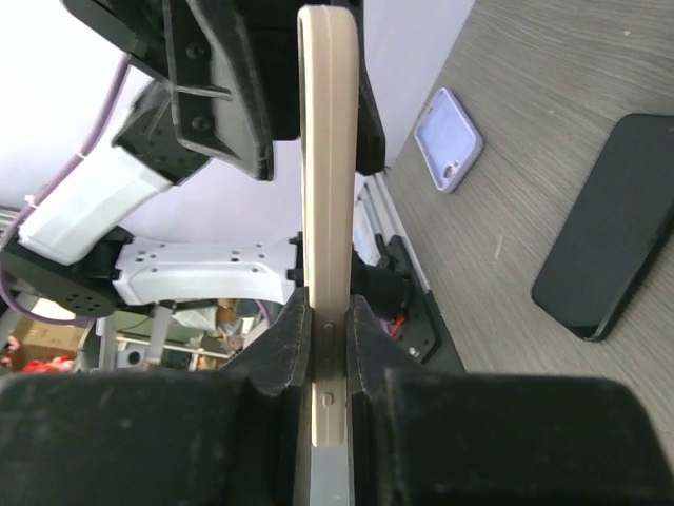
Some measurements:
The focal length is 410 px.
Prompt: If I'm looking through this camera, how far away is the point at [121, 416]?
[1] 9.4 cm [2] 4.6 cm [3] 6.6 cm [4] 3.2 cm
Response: 4

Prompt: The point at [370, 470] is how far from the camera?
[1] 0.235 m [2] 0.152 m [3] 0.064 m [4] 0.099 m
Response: 3

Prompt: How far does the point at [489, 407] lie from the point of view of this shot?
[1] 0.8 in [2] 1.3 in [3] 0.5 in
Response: 2

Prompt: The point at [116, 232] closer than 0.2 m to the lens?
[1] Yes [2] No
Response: 2

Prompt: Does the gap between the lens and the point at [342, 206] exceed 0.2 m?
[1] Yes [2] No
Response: 2

